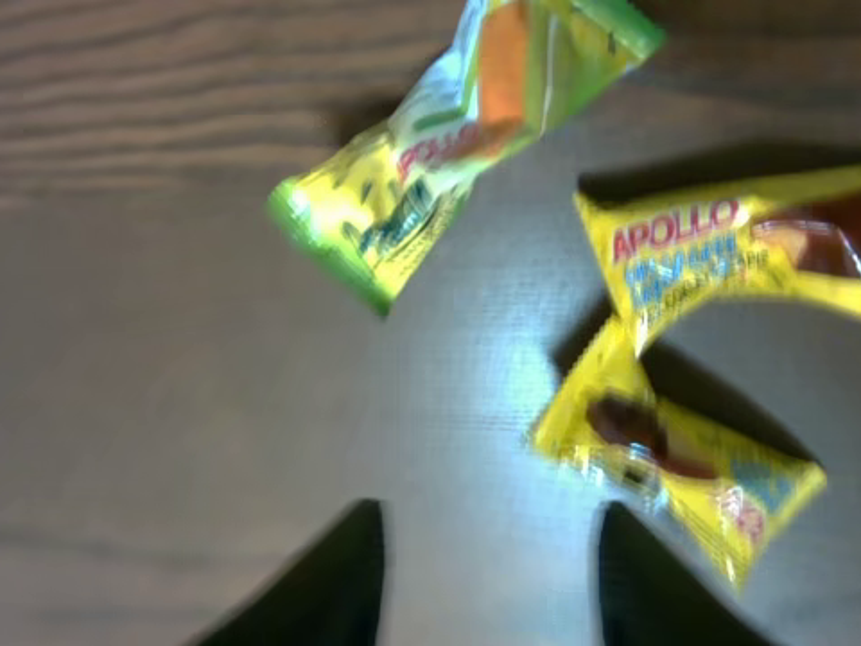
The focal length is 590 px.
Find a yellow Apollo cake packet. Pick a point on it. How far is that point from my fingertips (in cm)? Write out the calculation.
Where the fingertips would meet: at (480, 530), depth ≈ 9.5 cm
Yellow Apollo cake packet: at (736, 487), depth ≈ 19.2 cm
Ahead = object depth - fingertip depth = 19.2 - 9.5 = 9.7 cm
Right of the fingertips ≈ 8.3 cm
Down from the fingertips ≈ 2.0 cm
Distance = sqrt(ahead^2 + right^2 + down^2) = sqrt(9.7^2 + 8.3^2 + 2.0^2) = 12.9 cm
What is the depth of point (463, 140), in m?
0.170
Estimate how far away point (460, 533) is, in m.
0.264
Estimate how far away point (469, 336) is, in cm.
22.6
